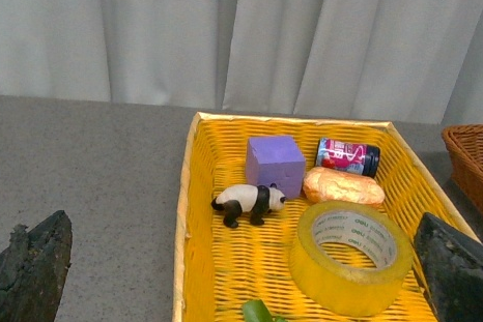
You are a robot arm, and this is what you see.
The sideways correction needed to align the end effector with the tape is 12.7 cm to the right.
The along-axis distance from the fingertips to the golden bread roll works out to 32.3 cm.
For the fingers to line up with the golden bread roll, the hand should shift 13.6 cm to the right.
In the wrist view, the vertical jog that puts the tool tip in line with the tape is 22.9 cm down.
